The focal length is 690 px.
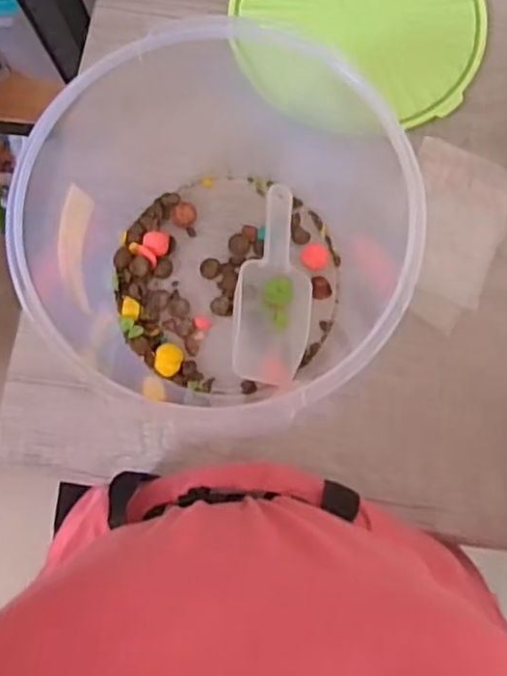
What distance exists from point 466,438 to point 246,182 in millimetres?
250

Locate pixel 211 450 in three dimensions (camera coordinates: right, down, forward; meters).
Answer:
(-0.030, 0.078, 0.508)

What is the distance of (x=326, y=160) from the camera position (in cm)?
51.3

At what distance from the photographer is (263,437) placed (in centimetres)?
50.8

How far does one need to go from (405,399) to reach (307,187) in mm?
174

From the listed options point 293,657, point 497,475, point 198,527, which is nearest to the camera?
point 293,657

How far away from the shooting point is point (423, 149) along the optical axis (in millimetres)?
525

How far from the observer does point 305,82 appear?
500 mm

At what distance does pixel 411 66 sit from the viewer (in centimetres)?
53.7

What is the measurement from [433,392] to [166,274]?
215mm

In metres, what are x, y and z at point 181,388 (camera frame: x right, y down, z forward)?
(-0.052, 0.034, 0.507)

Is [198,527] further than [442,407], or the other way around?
[442,407]

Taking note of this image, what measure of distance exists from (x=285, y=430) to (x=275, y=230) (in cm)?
14.4

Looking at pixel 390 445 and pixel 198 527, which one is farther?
pixel 390 445

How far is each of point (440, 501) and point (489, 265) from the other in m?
0.174

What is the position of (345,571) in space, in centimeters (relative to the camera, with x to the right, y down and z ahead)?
(3.8, 9.4, 30.2)

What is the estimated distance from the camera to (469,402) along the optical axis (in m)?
0.512

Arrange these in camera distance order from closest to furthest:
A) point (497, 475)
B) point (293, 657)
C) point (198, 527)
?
1. point (293, 657)
2. point (198, 527)
3. point (497, 475)

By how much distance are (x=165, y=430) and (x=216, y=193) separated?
184 millimetres

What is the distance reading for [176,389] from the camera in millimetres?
506

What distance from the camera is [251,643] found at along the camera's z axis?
0.250 m

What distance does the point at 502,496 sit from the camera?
19.84 inches

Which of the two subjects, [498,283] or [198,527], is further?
[498,283]
